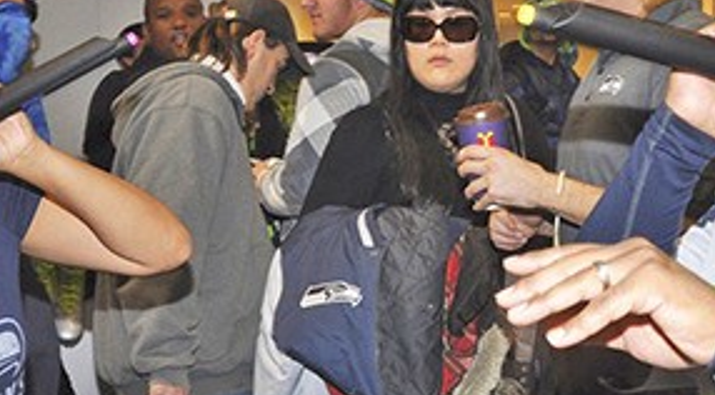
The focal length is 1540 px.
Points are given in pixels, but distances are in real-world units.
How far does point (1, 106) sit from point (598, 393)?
119cm

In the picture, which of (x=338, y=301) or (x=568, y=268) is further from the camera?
(x=338, y=301)

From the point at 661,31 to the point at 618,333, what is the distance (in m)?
0.35

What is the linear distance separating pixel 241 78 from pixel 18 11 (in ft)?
1.94

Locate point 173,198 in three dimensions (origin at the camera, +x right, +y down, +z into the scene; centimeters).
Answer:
(-41, 0, 352)

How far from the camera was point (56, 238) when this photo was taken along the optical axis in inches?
101

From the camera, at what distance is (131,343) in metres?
3.63

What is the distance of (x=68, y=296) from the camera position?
4.53 metres

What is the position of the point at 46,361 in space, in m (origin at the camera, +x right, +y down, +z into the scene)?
(-0.64, 0.34, 3.23)

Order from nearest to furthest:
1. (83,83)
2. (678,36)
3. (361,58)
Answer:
(678,36)
(361,58)
(83,83)

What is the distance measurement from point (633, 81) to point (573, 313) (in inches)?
59.2

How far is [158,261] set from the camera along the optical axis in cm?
263

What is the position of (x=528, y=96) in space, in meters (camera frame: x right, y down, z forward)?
(0.64, -0.38, 5.76)

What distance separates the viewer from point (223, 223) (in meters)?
3.64

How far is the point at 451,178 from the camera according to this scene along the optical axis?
329 cm

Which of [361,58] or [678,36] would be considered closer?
[678,36]

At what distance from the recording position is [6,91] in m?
2.19

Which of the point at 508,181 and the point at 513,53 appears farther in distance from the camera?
the point at 513,53

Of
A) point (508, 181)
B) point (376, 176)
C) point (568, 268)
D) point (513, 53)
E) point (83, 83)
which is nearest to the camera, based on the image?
point (568, 268)

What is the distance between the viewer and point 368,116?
3390mm

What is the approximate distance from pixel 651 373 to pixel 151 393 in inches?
52.4

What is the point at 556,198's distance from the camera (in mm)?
2804

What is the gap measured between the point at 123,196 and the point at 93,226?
0.07 metres
